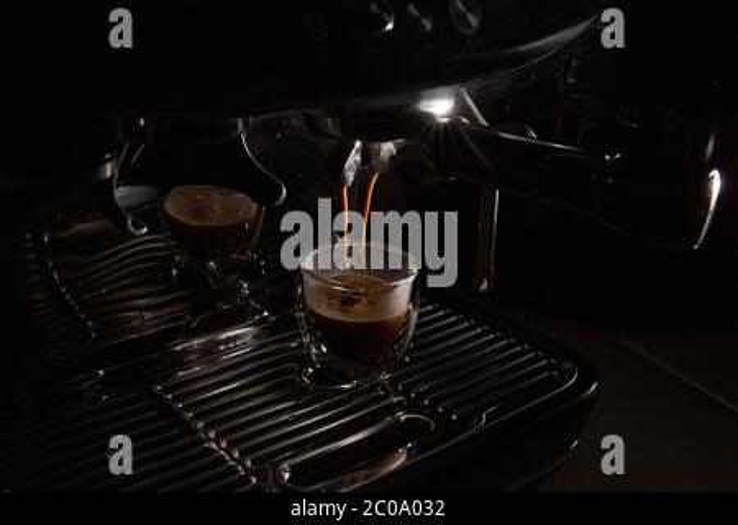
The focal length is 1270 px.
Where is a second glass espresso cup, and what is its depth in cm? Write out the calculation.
Pixel: (356, 310)
Endpoints: (348, 384), (364, 246)
Size in pixels = √((364 − 348)² + (384 − 246)²) = 139 px
Physical size ≈ 6.8 cm
Distance from the camera = focal length × physical size ÷ size in pixels = 1270 × 6.8 ÷ 139 = 62.1 cm
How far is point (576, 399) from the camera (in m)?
0.60
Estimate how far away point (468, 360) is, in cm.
63.8
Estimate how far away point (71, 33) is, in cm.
47.6
